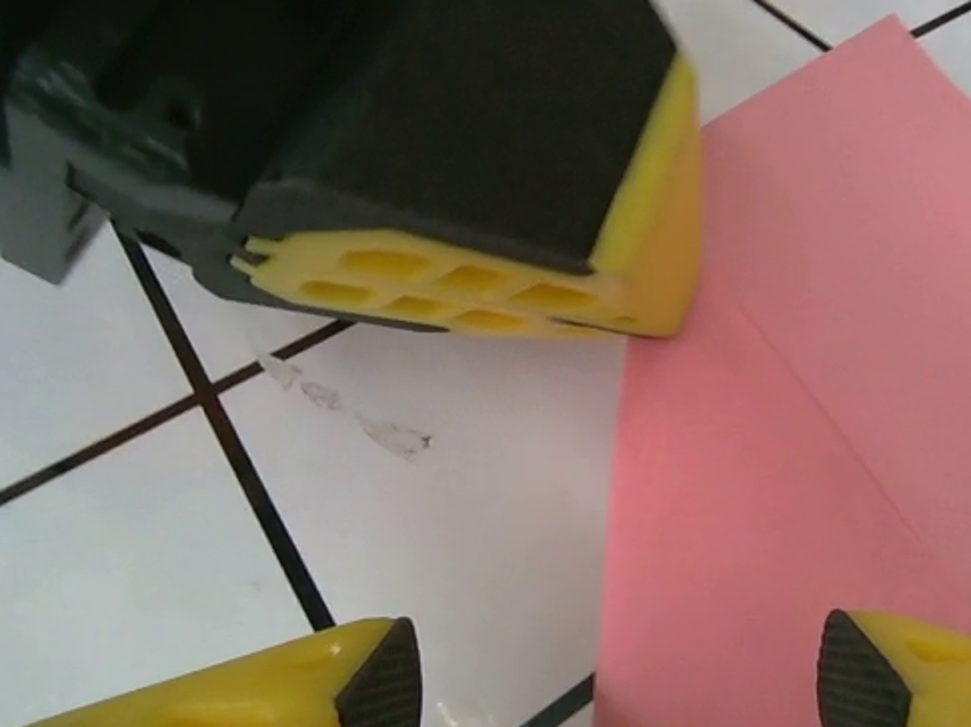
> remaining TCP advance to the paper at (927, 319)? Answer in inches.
4 inches
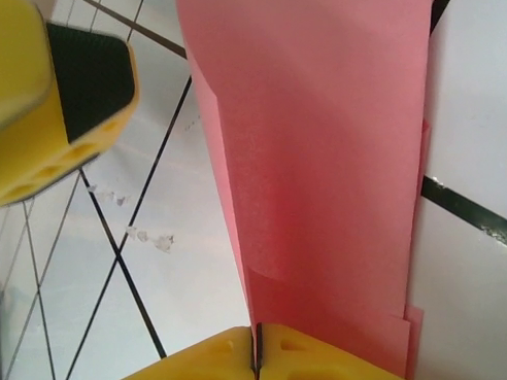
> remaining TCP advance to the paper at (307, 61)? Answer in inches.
2 inches
